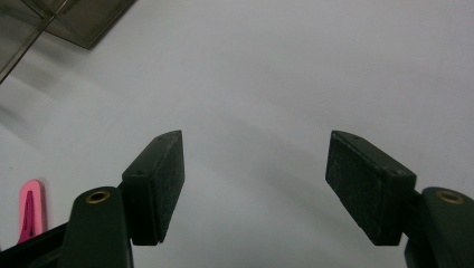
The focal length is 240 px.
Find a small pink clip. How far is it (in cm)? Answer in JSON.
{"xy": [31, 192], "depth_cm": 16.2}
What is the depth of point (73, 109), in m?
0.192
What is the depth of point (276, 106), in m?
0.165
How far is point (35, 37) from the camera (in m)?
0.177
